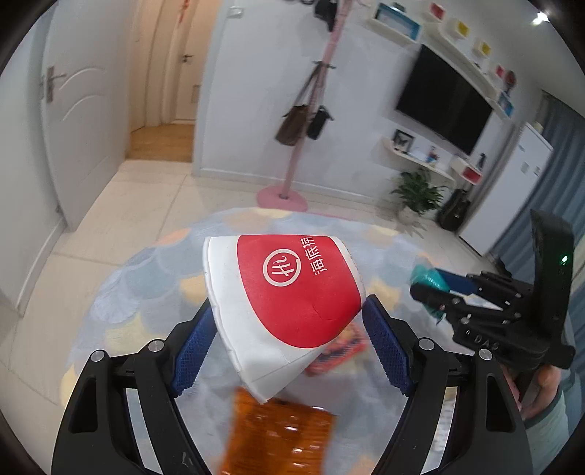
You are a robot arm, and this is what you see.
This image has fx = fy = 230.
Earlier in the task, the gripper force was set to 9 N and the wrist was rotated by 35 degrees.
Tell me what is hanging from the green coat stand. The coat stand is pink, not green, and bags are hanging from it.
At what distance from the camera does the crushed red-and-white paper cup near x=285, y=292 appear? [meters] 0.10 m
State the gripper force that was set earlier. The gripper force was set to 9 N.
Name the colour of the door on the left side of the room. White.
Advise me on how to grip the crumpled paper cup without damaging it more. Close the jaws slowly and use only light force, since the thin paper gives way easily.
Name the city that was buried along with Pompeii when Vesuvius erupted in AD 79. Herculaneum was also buried by that eruption of Vesuvius.
